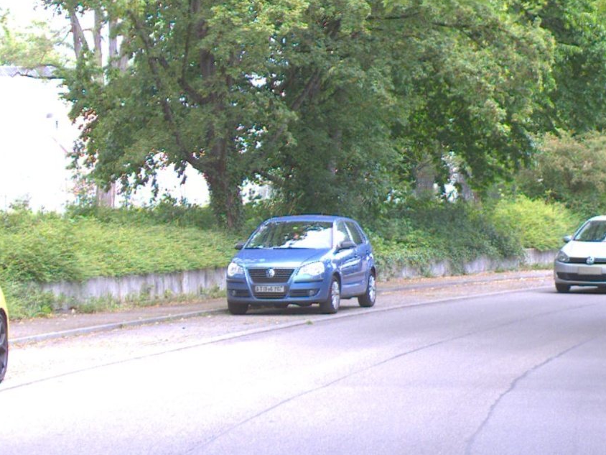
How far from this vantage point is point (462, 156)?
5957cm

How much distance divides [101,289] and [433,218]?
60.0ft

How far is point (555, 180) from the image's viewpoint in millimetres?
65776

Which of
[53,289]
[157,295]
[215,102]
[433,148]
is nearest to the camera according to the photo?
[53,289]

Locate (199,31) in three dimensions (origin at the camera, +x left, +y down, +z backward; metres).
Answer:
(2.03, -3.84, -48.48)

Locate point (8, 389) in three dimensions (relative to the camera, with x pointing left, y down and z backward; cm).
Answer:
(255, 139, -2126)

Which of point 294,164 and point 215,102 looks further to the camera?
point 215,102

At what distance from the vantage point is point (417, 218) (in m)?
52.7

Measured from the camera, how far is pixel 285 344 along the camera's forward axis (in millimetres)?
29294

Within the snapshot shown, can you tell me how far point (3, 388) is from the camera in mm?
21233

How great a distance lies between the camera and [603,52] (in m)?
54.5

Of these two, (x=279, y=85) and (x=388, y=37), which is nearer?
(x=388, y=37)

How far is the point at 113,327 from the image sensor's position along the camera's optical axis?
3138 centimetres

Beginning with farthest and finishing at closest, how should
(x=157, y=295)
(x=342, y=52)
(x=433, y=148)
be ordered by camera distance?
(x=433, y=148) → (x=342, y=52) → (x=157, y=295)

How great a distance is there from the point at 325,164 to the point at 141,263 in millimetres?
11226

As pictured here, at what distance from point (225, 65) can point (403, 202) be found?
7.10 meters

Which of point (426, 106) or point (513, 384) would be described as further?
point (426, 106)

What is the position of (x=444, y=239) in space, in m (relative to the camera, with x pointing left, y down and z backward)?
(-3.07, 0.25, -53.19)

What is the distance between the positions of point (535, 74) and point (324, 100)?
15.0ft

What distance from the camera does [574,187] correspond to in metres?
64.8

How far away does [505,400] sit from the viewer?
68.0 feet

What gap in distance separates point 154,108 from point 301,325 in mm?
12745

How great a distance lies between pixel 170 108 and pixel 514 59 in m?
6.29
